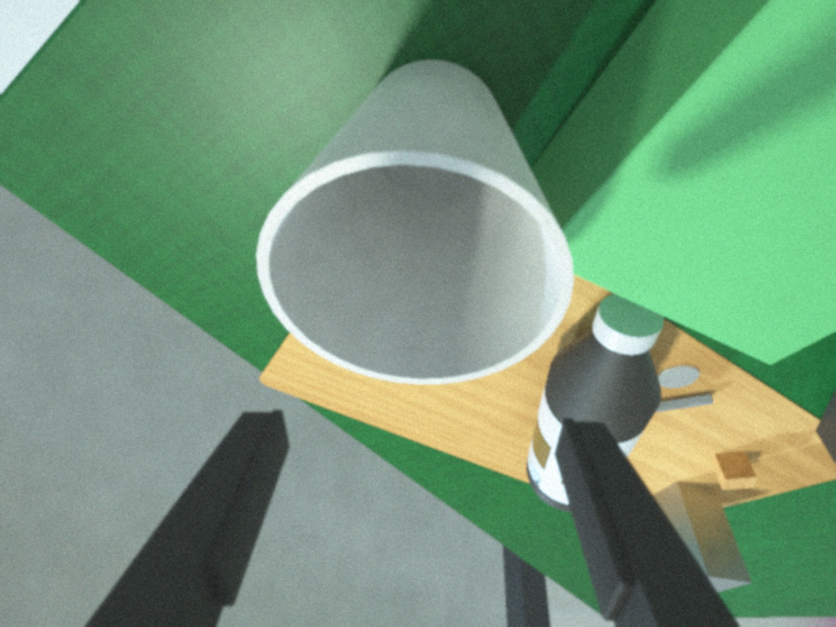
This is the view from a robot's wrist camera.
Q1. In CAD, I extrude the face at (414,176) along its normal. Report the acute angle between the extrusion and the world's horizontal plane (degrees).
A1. 90 deg

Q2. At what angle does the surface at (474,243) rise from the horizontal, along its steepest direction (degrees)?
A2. 82 deg

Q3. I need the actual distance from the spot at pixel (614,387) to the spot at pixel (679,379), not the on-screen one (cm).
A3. 10.6 centimetres

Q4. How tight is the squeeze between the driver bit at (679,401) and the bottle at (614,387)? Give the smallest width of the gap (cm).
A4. 2.2 centimetres

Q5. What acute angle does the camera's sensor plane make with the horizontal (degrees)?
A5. 47 deg

